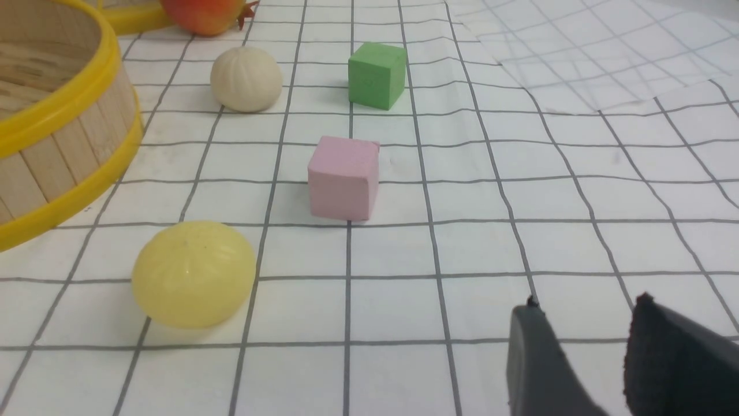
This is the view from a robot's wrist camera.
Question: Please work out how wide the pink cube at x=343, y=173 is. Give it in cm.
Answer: Approx. 4.0 cm

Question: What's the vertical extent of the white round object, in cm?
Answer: Approx. 3.8 cm

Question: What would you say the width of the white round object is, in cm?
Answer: Approx. 5.1 cm

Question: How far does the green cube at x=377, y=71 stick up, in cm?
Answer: Approx. 3.4 cm

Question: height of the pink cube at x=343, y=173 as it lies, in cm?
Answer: Approx. 3.3 cm

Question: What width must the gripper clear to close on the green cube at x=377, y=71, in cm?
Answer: Approx. 4.4 cm

